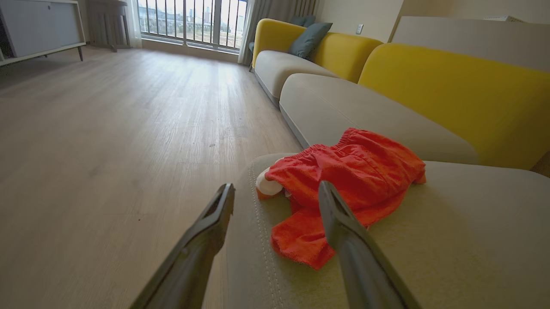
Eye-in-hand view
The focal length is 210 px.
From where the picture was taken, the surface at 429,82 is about 107.9 cm away.
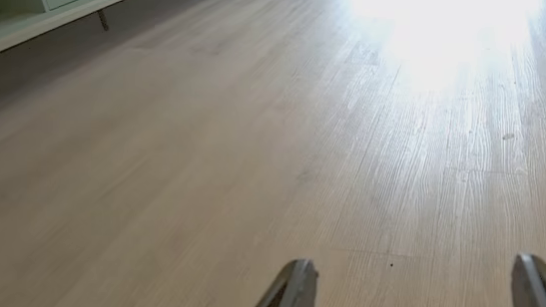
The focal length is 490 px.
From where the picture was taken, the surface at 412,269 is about 76.7 cm away.
